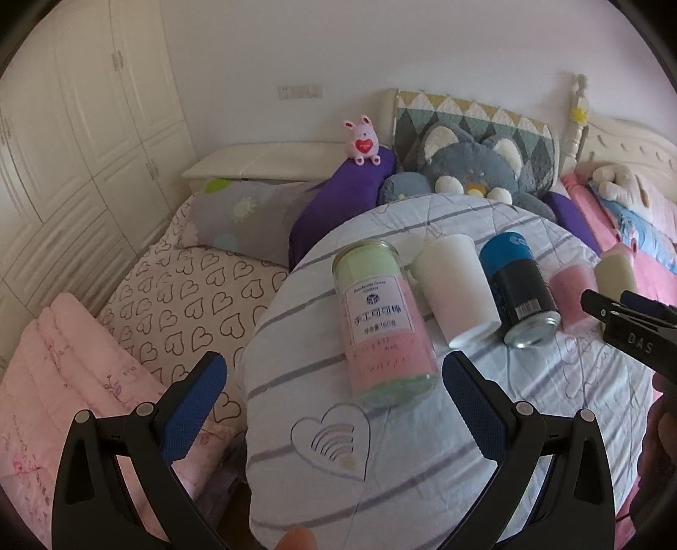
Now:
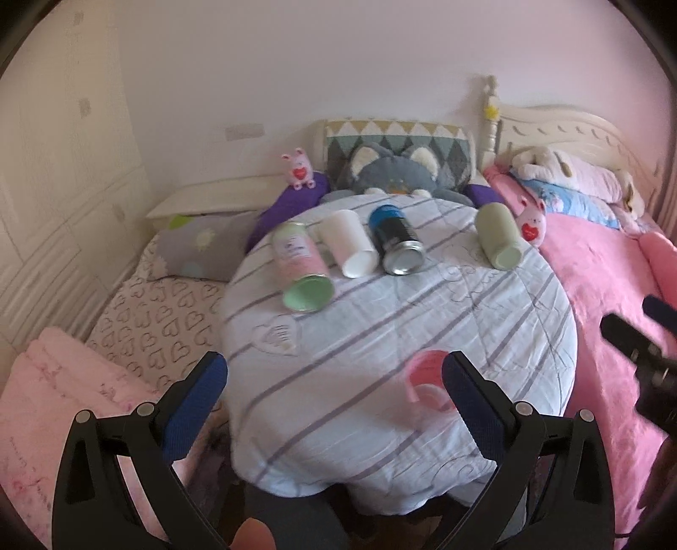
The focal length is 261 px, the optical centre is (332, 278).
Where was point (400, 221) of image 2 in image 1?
[537, 269]
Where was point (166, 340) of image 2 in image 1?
[188, 323]
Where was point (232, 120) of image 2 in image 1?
[285, 78]
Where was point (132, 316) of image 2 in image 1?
[154, 287]
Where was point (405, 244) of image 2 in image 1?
[546, 317]
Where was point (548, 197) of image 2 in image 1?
[626, 226]
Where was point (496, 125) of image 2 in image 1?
[581, 129]
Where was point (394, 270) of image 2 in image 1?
[516, 343]
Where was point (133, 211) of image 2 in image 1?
[169, 168]
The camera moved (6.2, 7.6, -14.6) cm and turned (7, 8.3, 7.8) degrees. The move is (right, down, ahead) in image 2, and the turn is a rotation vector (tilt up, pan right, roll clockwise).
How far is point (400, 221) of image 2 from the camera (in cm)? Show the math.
Match in image 1: (537, 269)
Lens distortion: too large to triangulate
Estimated depth ≈ 36.9 cm
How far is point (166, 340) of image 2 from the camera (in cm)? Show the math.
Match in image 1: (188, 323)
Lens distortion: too large to triangulate
Estimated depth ≈ 80.8 cm
